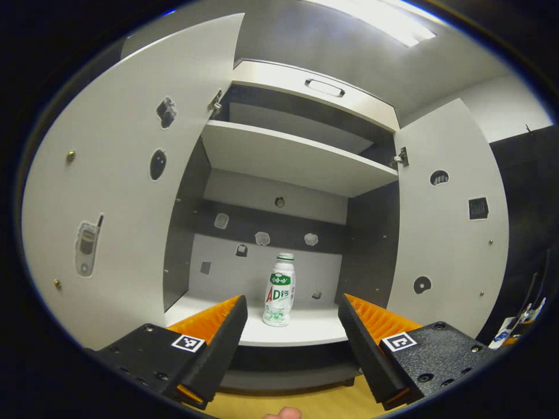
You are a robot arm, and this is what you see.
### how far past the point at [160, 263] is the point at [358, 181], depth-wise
Approximately 0.246 metres

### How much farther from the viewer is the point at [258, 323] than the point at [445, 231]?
Approximately 0.127 metres

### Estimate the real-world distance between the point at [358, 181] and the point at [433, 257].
Approximately 0.310 metres

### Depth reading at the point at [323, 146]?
Approximately 0.353 metres

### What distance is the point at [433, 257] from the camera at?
Approximately 0.247 metres

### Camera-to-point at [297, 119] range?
Approximately 0.453 metres

